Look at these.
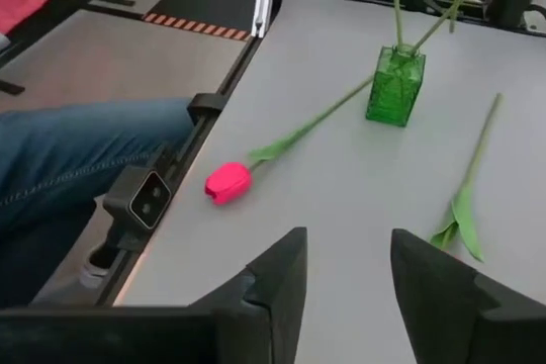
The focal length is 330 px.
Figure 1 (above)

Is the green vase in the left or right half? right
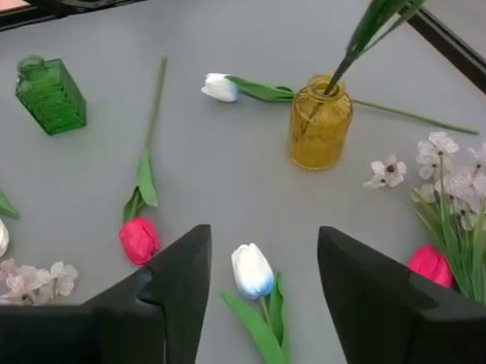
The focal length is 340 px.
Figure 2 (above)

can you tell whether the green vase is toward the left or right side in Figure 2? left
